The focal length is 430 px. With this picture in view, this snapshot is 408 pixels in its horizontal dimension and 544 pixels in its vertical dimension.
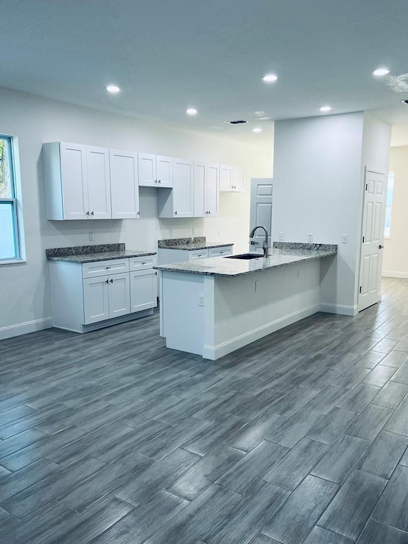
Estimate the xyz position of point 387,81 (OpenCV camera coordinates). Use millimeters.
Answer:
(1806, -1874, 4304)

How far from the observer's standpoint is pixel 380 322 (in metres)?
5.79

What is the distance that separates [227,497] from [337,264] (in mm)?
4509

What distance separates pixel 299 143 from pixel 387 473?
16.0 feet

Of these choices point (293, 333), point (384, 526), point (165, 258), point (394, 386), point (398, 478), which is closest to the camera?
point (384, 526)

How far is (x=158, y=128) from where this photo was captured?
22.6 feet

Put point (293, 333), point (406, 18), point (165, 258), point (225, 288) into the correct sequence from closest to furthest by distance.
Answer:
point (406, 18), point (225, 288), point (293, 333), point (165, 258)

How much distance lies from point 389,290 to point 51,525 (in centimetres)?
740

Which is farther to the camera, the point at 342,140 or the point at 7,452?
the point at 342,140

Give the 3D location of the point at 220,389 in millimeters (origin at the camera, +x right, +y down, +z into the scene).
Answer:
(134, 980, 3600)

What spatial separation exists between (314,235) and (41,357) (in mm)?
4022

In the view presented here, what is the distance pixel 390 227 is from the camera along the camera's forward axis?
953 cm

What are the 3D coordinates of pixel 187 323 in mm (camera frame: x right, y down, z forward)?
(-166, 538, 4497)

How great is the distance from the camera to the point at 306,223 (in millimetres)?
6364

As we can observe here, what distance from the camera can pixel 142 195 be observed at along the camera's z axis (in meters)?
6.63

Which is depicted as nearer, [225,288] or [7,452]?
[7,452]

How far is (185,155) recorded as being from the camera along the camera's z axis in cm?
742

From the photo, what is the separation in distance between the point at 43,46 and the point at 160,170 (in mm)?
3135

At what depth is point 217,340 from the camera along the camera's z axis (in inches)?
170

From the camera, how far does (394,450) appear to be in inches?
106

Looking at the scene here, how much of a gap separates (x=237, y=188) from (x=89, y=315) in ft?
13.7

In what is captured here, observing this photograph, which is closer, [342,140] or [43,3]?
[43,3]

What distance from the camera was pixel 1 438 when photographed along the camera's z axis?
2.84 metres
